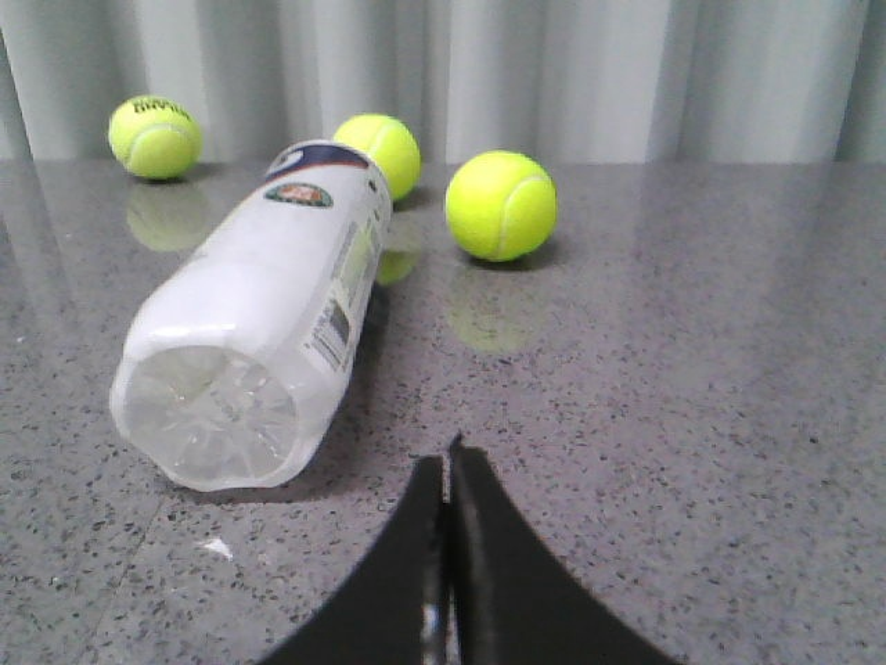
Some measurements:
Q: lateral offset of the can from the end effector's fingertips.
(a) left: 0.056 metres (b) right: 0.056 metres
a
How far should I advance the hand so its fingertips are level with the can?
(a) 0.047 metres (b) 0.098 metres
b
